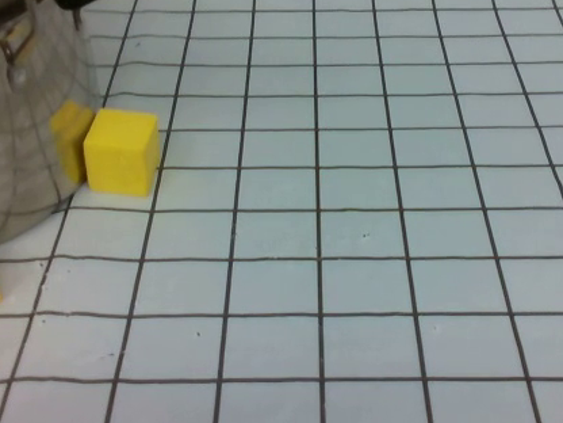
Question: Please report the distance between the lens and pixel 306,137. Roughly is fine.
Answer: Close to 54 cm.

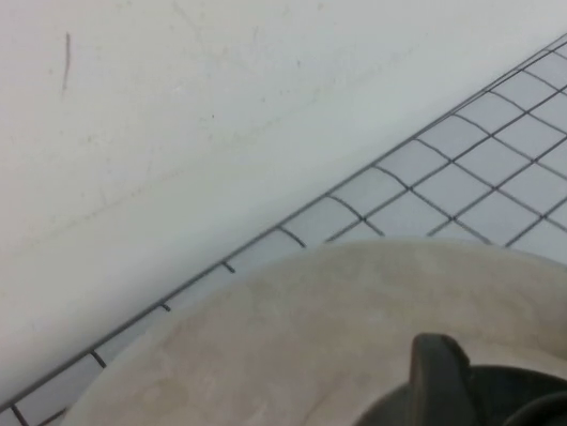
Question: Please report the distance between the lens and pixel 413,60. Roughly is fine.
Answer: Close to 45 cm.

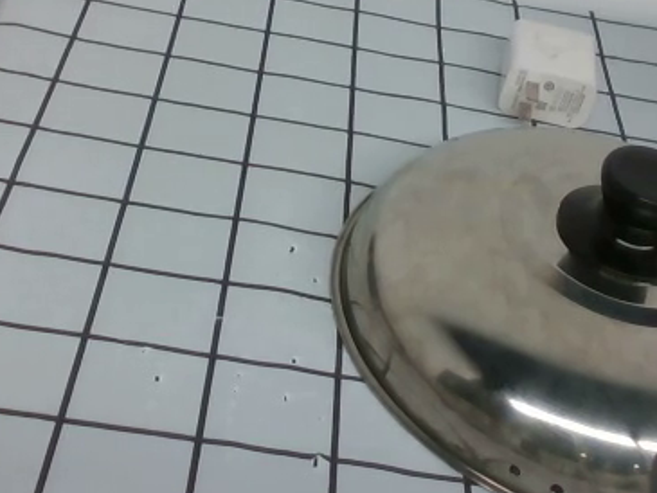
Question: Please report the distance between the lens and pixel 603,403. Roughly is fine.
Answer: Close to 36 cm.

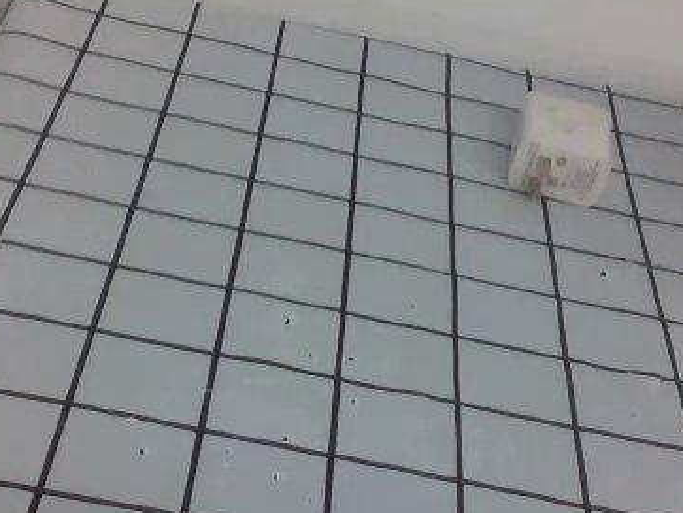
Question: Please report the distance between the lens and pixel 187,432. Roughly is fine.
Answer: Close to 39 cm.

